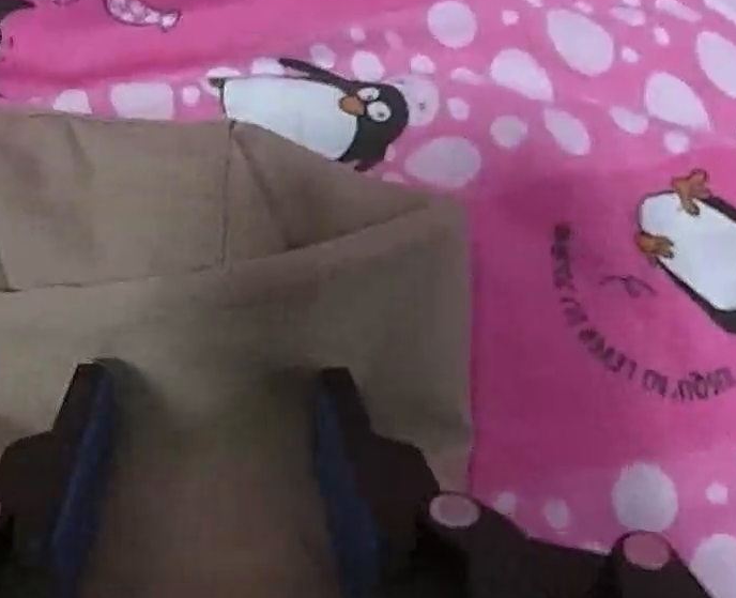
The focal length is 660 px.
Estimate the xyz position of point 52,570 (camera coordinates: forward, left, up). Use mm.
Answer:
(69, 36, -35)

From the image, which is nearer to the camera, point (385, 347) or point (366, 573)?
point (366, 573)

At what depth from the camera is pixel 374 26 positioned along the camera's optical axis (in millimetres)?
179

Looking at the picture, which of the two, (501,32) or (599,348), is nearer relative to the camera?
(599,348)

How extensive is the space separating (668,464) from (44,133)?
0.16 m

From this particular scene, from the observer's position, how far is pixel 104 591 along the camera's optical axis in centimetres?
9.2

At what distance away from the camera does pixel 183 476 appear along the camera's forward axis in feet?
0.36

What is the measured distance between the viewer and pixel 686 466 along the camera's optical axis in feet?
0.38

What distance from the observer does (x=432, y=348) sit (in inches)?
4.99

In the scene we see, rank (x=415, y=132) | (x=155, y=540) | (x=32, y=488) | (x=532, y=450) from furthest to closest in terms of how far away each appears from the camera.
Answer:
(x=415, y=132) → (x=532, y=450) → (x=155, y=540) → (x=32, y=488)

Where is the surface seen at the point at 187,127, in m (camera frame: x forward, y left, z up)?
(0.145, 0.041, 0.040)

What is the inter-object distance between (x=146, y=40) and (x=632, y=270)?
15.2 centimetres

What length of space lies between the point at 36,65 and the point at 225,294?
11.7cm

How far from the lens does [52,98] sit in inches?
7.02

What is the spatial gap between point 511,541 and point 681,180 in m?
0.11

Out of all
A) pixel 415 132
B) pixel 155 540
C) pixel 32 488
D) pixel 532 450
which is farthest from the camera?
pixel 415 132

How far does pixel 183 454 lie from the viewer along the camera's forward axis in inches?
4.36

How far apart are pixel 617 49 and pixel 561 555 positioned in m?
0.14

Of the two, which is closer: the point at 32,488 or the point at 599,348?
the point at 32,488

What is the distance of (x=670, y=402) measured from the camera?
0.12 metres

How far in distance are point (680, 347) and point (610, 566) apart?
64mm

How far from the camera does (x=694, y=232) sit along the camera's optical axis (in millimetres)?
142

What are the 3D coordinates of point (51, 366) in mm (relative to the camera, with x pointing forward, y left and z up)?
(115, 60, -14)
